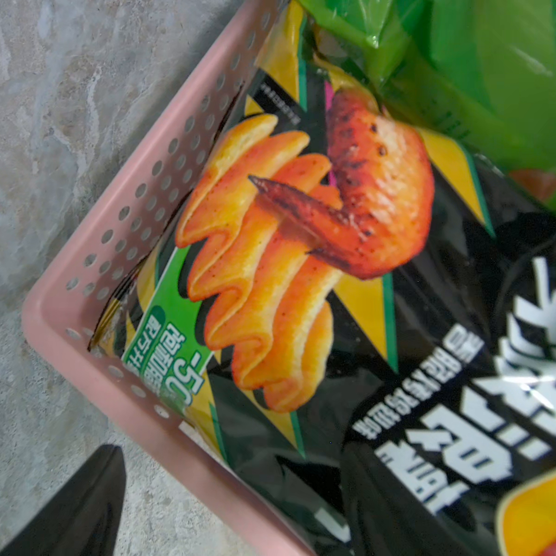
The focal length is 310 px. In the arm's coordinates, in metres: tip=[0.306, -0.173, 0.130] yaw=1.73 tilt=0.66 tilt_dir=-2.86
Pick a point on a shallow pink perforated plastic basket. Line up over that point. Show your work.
Shallow pink perforated plastic basket: pixel (118, 232)
Going straight down, the gripper lands at: (235, 446)
Gap right in the picture: about -0.069 m
Gap up in the picture: about 0.089 m
Picture right, in the arm's axes = (cos(yaw), sin(yaw)) = (cos(1.73), sin(1.73)) = (-0.159, 0.987)
Picture up, in the arm's axes = (-sin(yaw), cos(yaw)) = (-0.987, -0.159)
Move = gap right * picture right + gap up * picture up = -0.069 * (-0.159, 0.987) + 0.089 * (-0.987, -0.159) = (-0.077, -0.082) m
Goal = tip + move = (0.306, -0.173) + (-0.077, -0.082) = (0.229, -0.255) m
Distance to move = sqrt((-0.077)^2 + (-0.082)^2) = 0.112 m
Lined up to begin with (within 0.02 m)? 0.112 >= 0.02, so no
